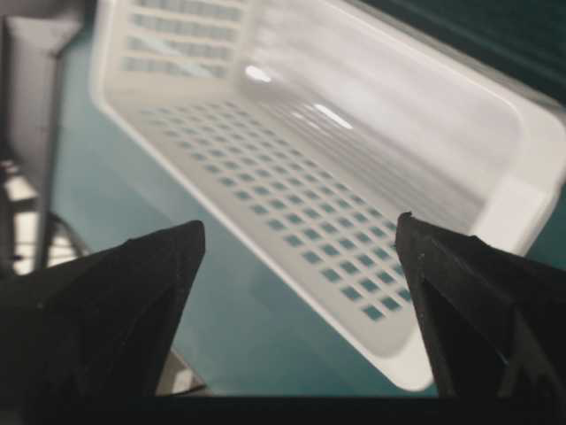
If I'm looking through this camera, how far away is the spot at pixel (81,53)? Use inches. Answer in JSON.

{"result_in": 25.0}

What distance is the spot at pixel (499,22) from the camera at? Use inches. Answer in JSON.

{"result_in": 12.7}

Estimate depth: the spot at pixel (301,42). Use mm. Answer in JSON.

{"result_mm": 421}

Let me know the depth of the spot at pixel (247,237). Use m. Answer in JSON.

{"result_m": 0.316}

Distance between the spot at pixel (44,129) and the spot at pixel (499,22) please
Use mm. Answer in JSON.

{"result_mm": 578}

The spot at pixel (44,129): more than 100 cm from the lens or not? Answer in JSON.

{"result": false}

